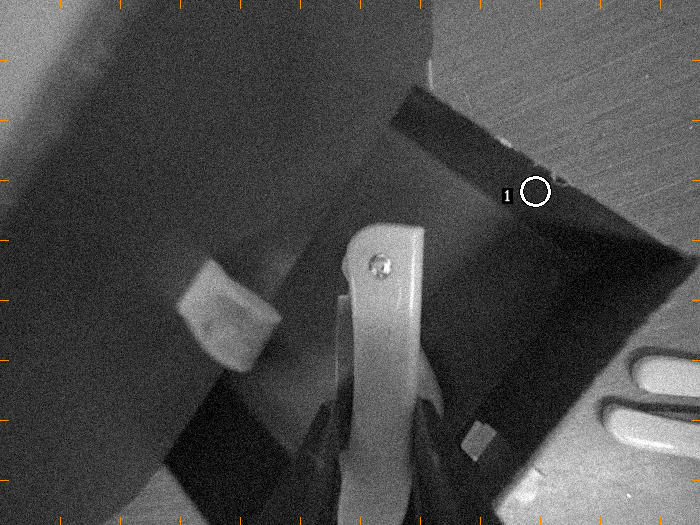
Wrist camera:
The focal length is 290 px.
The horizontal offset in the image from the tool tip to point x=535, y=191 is 70mm right.
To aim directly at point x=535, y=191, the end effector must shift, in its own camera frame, up.
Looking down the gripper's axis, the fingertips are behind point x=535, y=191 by 60mm.
